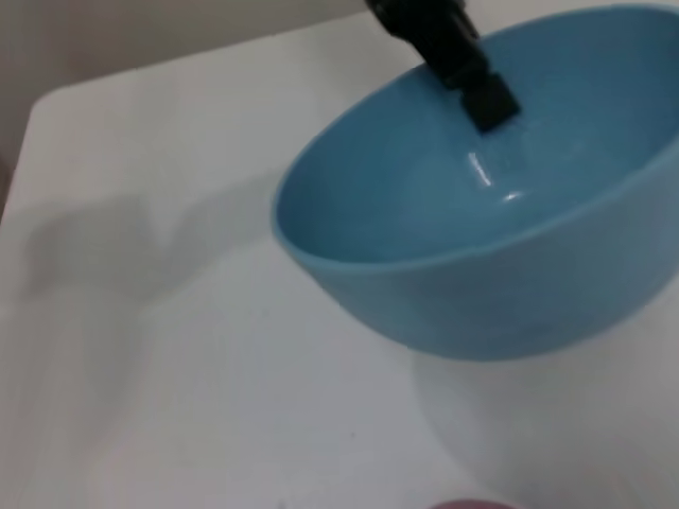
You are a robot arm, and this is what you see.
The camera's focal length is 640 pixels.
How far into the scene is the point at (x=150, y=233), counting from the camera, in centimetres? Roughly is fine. It's roughly 45 cm from the lens.
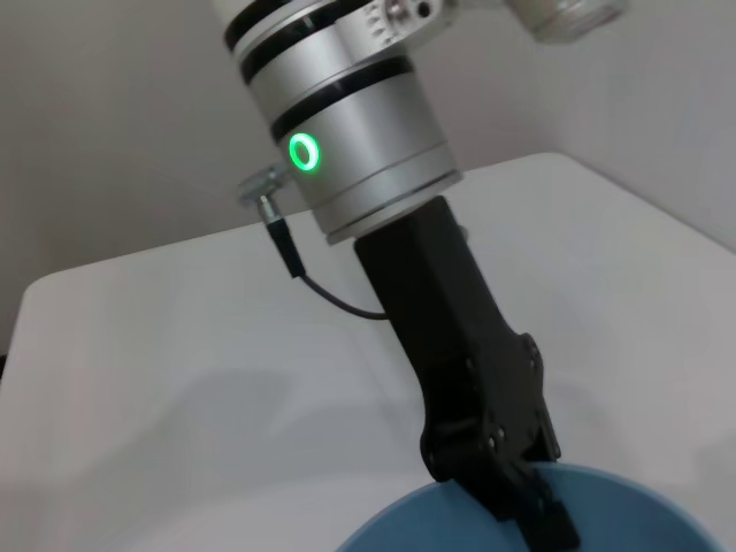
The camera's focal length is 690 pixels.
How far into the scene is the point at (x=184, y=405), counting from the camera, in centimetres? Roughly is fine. It's roughly 54 cm from the lens.
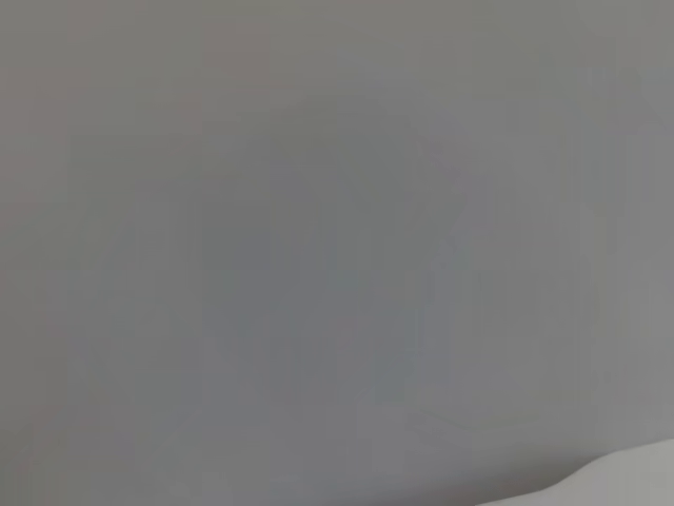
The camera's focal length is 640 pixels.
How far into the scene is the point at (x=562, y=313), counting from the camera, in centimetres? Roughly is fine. It's roughly 45 cm from the lens.
